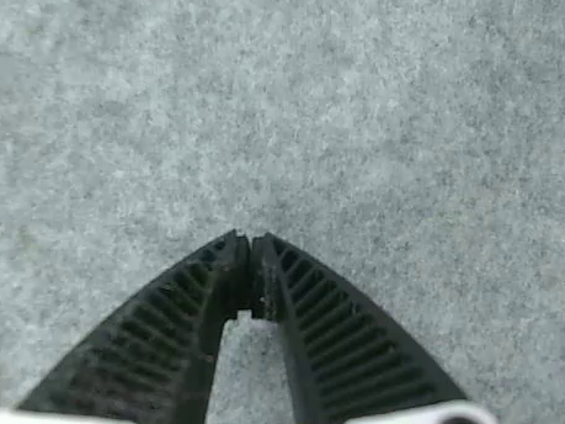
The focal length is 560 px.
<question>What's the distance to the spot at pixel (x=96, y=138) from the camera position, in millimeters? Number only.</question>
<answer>135</answer>
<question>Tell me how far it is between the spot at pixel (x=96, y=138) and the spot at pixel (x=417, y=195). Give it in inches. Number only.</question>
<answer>3.2</answer>
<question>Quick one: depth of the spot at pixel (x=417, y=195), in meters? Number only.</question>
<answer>0.145</answer>
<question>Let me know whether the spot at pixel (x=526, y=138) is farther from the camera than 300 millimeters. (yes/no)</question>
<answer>no</answer>
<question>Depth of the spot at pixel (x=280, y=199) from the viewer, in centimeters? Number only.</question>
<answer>14.0</answer>
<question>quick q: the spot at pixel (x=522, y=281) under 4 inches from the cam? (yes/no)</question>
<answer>no</answer>
